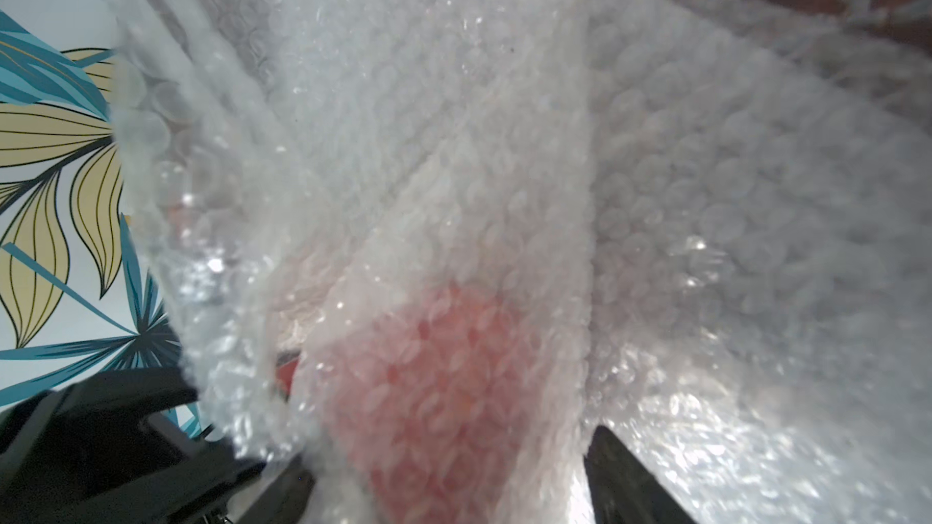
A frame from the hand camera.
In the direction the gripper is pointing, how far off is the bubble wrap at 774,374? 0.9 cm
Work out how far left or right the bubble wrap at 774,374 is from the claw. Right 8.7 cm
